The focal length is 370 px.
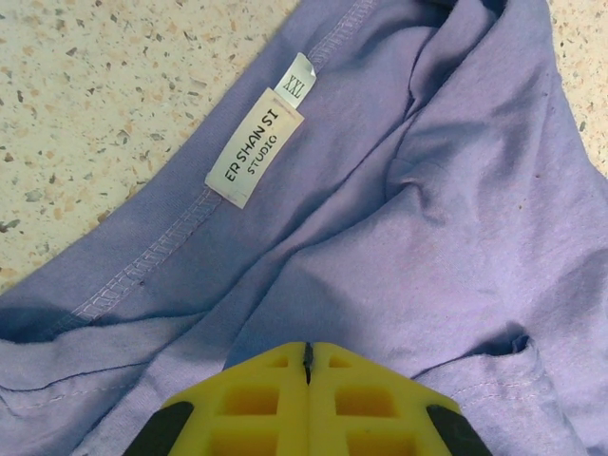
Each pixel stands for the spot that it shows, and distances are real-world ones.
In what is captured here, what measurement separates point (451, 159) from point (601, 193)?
0.302ft

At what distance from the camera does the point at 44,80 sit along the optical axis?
110 millimetres

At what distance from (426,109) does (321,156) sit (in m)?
0.046

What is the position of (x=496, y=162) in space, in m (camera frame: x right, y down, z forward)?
(0.075, -0.025, 0.142)

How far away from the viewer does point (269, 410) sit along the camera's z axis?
0.233 feet

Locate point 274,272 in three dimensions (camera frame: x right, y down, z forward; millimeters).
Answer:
(-11, 17, 137)

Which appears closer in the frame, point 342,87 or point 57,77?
point 57,77

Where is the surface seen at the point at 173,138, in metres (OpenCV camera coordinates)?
(-0.044, -0.030, 0.123)

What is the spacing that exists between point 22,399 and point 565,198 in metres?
0.219

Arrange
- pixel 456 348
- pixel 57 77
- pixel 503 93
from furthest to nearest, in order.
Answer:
pixel 456 348
pixel 503 93
pixel 57 77

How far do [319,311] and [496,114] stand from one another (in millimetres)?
101

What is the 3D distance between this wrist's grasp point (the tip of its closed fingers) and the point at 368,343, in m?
0.064

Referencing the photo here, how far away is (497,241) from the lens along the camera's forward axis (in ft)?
0.501

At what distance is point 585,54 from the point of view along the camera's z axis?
0.181 meters

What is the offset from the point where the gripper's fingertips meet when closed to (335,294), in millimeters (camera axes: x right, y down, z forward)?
(11, -8, 51)

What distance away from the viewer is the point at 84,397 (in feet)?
0.393

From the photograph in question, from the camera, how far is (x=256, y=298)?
0.136 m

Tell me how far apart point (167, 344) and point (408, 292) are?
9.5cm

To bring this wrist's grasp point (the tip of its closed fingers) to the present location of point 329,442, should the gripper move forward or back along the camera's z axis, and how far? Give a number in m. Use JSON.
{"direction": "back", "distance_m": 0.041}

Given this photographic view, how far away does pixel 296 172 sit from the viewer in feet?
0.452

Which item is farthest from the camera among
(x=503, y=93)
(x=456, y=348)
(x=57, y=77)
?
(x=456, y=348)

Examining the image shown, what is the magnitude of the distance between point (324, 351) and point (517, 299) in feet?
0.426

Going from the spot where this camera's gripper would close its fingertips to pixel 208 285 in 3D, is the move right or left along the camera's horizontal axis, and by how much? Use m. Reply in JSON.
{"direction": "left", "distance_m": 0.035}

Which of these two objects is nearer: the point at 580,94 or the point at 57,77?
the point at 57,77

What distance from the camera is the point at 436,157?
5.40 inches

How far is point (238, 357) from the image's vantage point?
12.7cm

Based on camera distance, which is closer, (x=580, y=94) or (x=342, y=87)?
(x=342, y=87)
